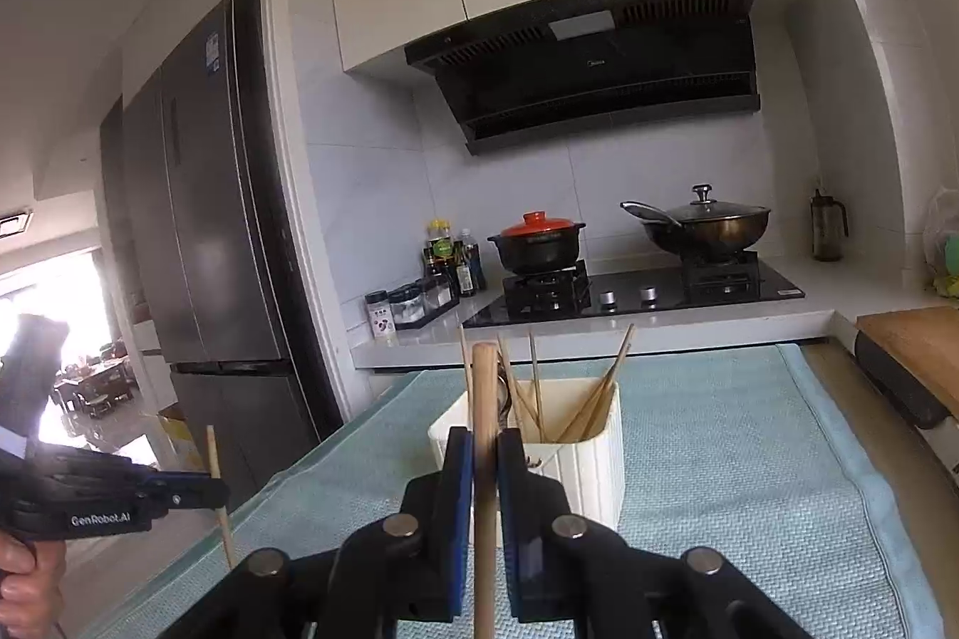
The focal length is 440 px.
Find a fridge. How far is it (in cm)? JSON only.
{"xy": [225, 297], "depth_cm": 108.9}
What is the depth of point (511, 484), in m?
0.095
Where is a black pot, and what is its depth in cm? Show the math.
Position in the image: (553, 249)
Endpoints: (499, 257), (578, 245)
Apparent span = √((578 − 499)² + (257 − 245)²) = 80 px
True span ≈ 19.9 cm
Distance = focal length × true span ÷ apparent span = 440 × 19.9 ÷ 80 = 109.5 cm
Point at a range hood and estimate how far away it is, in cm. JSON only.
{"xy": [660, 46], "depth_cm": 89.7}
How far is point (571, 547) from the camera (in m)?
0.073
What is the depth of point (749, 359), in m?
0.630
